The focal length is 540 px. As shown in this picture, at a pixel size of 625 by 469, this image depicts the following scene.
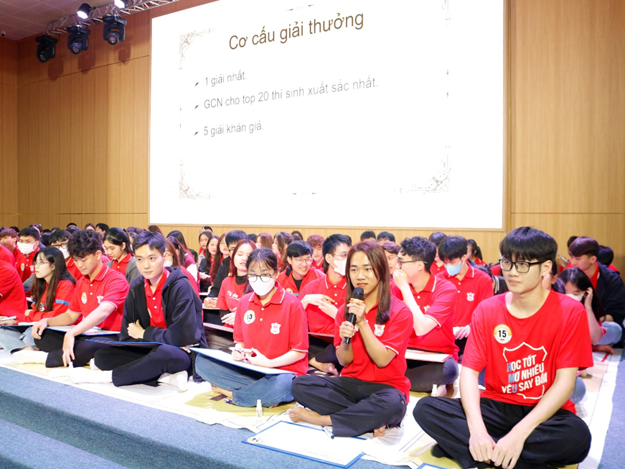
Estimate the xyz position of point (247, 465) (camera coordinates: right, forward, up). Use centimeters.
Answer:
(-26, 212, -91)

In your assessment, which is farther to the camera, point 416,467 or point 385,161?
point 385,161

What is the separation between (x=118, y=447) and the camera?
2.50 meters

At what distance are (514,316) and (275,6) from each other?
278 inches

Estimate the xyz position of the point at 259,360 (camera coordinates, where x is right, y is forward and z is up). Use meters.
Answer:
(-0.28, 2.84, -0.67)

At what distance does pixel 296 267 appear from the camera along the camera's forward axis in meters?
3.99

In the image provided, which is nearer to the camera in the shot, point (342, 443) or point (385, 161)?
point (342, 443)

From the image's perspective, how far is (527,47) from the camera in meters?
6.42

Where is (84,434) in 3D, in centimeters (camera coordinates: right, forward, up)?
(-113, 262, -99)

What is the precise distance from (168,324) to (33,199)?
407 inches

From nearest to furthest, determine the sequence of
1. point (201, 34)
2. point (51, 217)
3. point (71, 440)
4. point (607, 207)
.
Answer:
point (71, 440) < point (607, 207) < point (201, 34) < point (51, 217)

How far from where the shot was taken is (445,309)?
121 inches

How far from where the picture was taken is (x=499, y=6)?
20.7 feet

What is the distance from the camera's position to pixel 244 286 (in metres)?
3.93

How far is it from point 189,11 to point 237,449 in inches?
327

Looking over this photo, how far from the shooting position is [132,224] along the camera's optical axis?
9937 millimetres

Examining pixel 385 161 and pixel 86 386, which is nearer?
pixel 86 386

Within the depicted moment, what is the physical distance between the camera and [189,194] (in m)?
9.04

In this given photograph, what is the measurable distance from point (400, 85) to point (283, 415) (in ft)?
17.0

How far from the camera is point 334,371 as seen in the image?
3395 millimetres

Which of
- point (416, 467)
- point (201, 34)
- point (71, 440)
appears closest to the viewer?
point (416, 467)

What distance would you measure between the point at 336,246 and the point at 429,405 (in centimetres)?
159

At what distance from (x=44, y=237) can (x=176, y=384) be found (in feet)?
12.8
